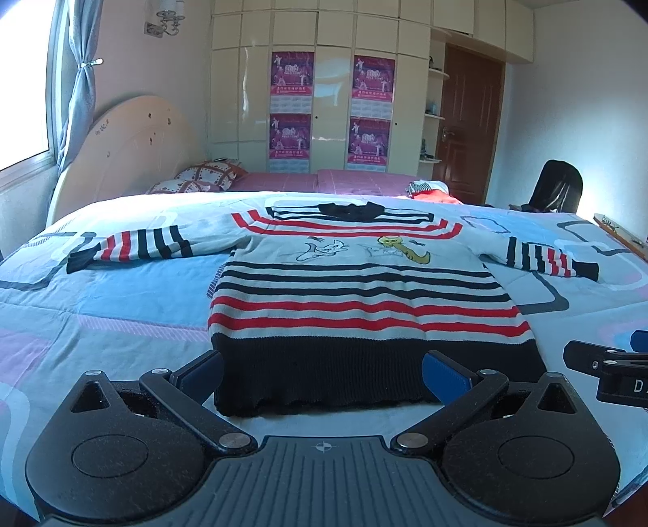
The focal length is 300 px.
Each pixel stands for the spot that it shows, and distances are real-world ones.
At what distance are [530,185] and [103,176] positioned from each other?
3.882 metres

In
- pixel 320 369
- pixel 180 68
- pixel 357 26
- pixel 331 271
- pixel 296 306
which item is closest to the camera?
pixel 320 369

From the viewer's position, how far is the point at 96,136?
3.266 feet

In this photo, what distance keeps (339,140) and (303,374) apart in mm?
2897

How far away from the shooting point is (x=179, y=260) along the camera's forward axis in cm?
47.3

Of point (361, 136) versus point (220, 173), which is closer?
point (220, 173)

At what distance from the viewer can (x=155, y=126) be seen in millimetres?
1518

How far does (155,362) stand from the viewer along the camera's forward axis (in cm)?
27.9

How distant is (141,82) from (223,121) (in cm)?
130.5

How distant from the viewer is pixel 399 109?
8.541ft

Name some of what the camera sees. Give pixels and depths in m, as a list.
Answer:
- dark chair (555, 191): 2.248 m
- headboard (126, 154): 1.275 m
- small striped sweater (357, 300): 0.377 m
- door (466, 122): 3.127 m
- light blue patterned quilt (101, 308): 0.346 m

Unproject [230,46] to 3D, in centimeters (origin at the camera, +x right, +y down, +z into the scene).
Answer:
(-87.1, -221.3, 214.0)

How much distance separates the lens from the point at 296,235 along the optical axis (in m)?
0.551

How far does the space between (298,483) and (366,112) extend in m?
3.097

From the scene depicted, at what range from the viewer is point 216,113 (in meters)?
2.503

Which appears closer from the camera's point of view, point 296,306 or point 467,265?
point 296,306

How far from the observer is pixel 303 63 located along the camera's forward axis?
2.310 meters

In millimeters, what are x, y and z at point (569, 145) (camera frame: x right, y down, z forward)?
(2449, -1364, 2064)
